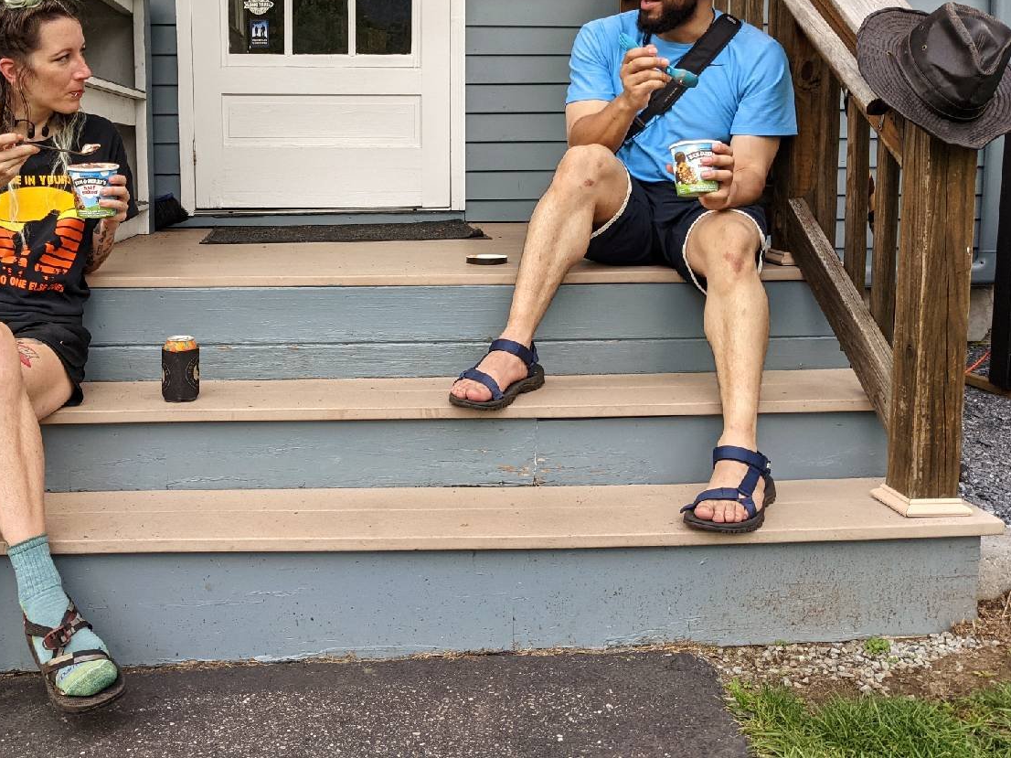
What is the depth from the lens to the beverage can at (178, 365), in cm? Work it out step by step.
Opposite edges: (180, 335), (180, 403)
Real span across the view ≈ 14.6 cm
Apparent span = 403 − 335 = 68 px
Focal length ≈ 1070 px
Distance = focal length × real span ÷ apparent span = 1070 × 14.6 ÷ 68 = 229.7 cm
